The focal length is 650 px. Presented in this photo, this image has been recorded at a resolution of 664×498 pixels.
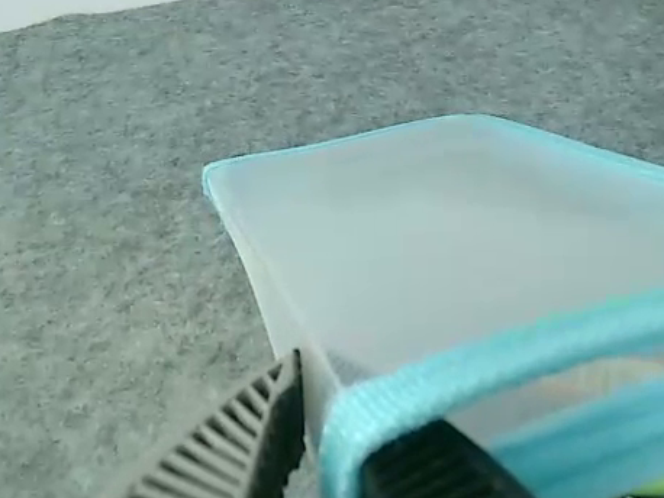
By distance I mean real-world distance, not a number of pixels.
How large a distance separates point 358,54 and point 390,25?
0.03 meters

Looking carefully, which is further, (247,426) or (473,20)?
(473,20)

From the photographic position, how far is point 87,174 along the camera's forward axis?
30.4 cm

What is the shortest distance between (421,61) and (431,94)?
27mm

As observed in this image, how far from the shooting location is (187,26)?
1.213 ft

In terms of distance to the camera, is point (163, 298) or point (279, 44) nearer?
point (163, 298)

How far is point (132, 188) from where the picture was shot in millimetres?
296

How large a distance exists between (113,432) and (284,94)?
0.18 metres

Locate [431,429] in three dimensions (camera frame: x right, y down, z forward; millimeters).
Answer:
(16, 29, 104)

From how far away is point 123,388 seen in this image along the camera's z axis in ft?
0.77

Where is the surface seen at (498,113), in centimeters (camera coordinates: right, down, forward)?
(7.7, -6.3, 30.0)

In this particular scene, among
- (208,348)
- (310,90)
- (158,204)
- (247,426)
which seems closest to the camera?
(247,426)

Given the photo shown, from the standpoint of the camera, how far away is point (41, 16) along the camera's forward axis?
37.7cm

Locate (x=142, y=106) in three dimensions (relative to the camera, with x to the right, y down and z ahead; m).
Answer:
(-0.093, -0.070, 0.331)

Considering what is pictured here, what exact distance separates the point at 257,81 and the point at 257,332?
0.486 feet

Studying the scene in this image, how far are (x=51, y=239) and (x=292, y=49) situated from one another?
154 millimetres

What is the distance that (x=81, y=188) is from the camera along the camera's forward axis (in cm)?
30.0

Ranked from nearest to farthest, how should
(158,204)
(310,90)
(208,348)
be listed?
(208,348) → (158,204) → (310,90)

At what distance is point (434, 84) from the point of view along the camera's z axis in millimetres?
318

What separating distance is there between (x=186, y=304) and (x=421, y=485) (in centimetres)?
17.6

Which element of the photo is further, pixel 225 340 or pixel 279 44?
pixel 279 44

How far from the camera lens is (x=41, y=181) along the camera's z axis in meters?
0.30

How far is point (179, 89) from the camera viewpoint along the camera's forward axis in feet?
1.10
